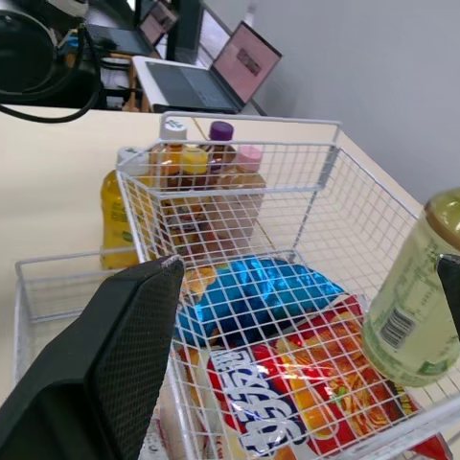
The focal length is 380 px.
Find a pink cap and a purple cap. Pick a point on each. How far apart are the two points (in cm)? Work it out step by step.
Pink cap: at (249, 155), depth: about 42.0 cm
Purple cap: at (221, 131), depth: about 45.9 cm
Offset in the image plane: about 5.3 cm
Depth offset = 45.9 - 42.0 = 3.9 cm
Distance = sqrt(offset in the image plane^2 + depth offset^2) = sqrt(5.3^2 + 3.9^2) = 6.6 cm
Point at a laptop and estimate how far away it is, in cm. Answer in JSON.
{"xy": [221, 88], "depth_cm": 125.6}
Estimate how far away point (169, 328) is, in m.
0.090
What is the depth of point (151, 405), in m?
0.077
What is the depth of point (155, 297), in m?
0.080
